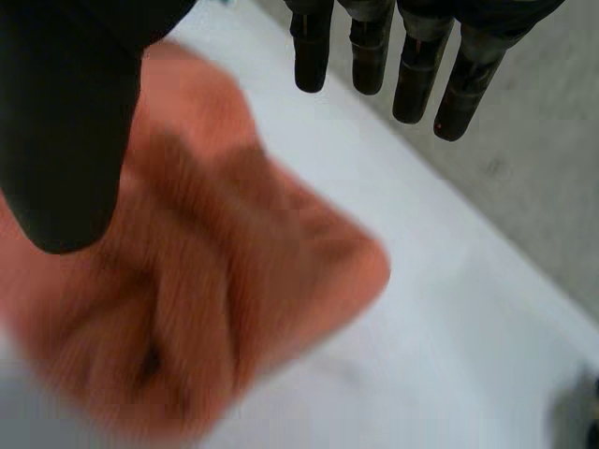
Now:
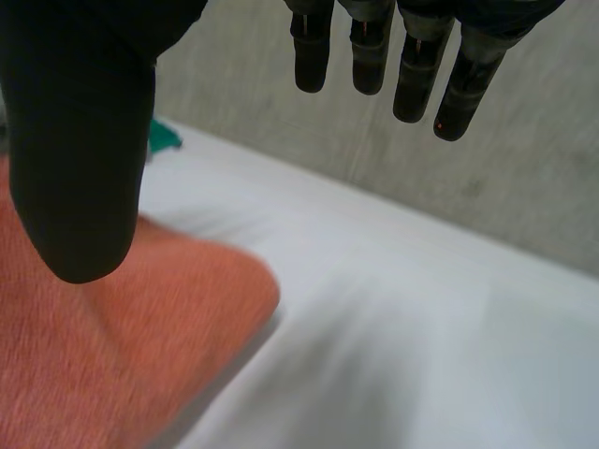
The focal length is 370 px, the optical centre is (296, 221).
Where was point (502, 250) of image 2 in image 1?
[491, 232]
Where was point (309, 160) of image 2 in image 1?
[349, 74]
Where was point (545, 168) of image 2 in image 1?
[570, 173]
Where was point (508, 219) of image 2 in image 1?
[511, 207]
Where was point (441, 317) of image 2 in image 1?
[423, 260]
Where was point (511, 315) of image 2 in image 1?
[481, 285]
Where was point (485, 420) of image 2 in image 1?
[433, 352]
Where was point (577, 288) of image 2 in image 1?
[540, 289]
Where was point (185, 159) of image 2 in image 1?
[228, 16]
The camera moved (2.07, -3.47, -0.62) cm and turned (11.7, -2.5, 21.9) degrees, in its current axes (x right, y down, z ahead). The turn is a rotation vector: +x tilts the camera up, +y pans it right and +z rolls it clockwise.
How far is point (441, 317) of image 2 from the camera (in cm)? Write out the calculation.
In image 1: (423, 260)
Lens distortion: small
Without the rotation = (423, 260) rotated by (-11.7, 2.5, -21.9) degrees = (465, 282)
Parallax in y = 282 - 317 = -35 px
Pixels from centre = 282 - 221 = 61 px
Depth = (focal length * move down - pixels from centre * move ahead) / parallax = (370 * (-3.47) - 61 * (-0.62)) / (-35) = (-1283.9 - (-37.82)) / (-35) = -1246.08 / (-35) = 35.6 cm
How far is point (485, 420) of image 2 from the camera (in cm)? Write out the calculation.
In image 1: (433, 352)
Lens distortion: small
Without the rotation = (433, 352) rotated by (-11.7, 2.5, -21.9) degrees = (523, 373)
Parallax in y = 373 - 420 = -47 px
Pixels from centre = 373 - 221 = 152 px
Depth = (focal length * move down - pixels from centre * move ahead) / parallax = (370 * (-3.47) - 152 * (-0.62)) / (-47) = (-1283.9 - (-94.24)) / (-47) = -1189.66 / (-47) = 25.3 cm
